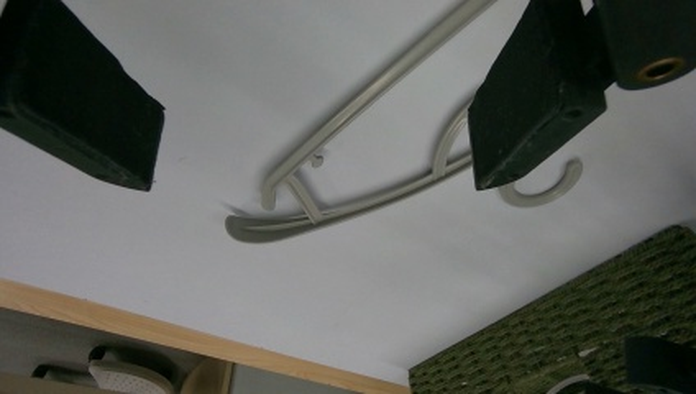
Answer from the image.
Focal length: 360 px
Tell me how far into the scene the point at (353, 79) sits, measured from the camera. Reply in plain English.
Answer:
The camera's distance to the point at (353, 79) comes out to 226 mm.
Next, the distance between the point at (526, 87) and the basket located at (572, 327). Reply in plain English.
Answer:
Going straight from the point at (526, 87) to the basket located at (572, 327) covers 395 mm.
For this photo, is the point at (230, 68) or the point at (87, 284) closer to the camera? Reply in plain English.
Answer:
Measured from the camera, the closer of the point at (230, 68) and the point at (87, 284) is the point at (230, 68).
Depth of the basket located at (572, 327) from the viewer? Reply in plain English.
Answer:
The image puts the basket located at (572, 327) at a depth of 370 mm.
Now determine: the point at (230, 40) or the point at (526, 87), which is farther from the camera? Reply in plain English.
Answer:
Checking the point at (230, 40) against the point at (526, 87), the farther from the camera turns out to be the point at (230, 40).
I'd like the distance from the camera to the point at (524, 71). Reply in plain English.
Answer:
Seen from the camera, the point at (524, 71) lies at a depth of 68 mm.
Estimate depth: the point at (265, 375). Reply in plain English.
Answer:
Along the camera's viewing axis, the point at (265, 375) is 1455 mm out.
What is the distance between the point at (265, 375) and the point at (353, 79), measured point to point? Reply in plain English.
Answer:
In the real scene, the point at (265, 375) and the point at (353, 79) are separated by 1508 mm, point to point.
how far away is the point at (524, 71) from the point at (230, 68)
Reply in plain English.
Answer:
The estimated distance from the point at (524, 71) to the point at (230, 68) is 190 mm.
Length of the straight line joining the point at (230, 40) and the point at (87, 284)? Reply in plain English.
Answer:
distance from the point at (230, 40) to the point at (87, 284) is roughly 287 mm
